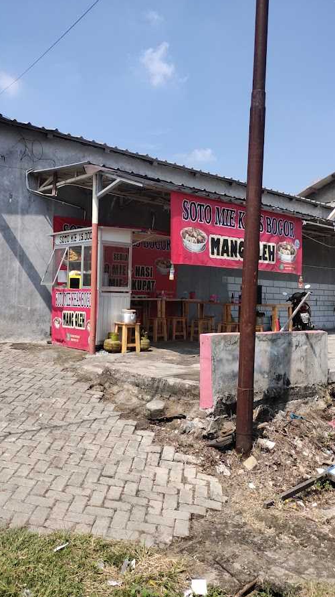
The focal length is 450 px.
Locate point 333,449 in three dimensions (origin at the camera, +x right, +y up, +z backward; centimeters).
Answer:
(221, -199, -590)

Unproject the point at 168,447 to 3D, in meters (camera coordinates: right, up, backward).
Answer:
(0.01, -1.75, -5.24)

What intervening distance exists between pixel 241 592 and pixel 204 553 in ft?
1.67

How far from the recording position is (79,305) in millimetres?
9116

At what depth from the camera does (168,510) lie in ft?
13.3

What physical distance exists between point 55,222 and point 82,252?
59.3 inches

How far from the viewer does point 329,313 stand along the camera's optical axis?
58.1ft

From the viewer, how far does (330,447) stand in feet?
19.5

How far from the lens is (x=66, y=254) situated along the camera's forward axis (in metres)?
9.49

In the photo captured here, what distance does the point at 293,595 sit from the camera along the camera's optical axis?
10.1ft

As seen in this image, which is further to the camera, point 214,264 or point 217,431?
point 214,264

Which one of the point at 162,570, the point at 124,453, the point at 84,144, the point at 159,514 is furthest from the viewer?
the point at 84,144

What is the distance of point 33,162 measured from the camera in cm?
970

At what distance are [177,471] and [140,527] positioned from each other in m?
1.13

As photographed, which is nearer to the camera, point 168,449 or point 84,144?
point 168,449

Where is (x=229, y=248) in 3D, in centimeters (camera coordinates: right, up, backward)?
(132, 106, -941)

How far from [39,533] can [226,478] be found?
2.18 m

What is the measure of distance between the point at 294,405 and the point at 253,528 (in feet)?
9.61

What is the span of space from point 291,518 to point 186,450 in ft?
4.57

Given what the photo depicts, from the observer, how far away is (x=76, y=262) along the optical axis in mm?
9231

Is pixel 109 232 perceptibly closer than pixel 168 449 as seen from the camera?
No

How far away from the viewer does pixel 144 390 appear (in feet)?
20.6

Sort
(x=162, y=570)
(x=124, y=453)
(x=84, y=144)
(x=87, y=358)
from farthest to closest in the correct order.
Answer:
1. (x=84, y=144)
2. (x=87, y=358)
3. (x=124, y=453)
4. (x=162, y=570)
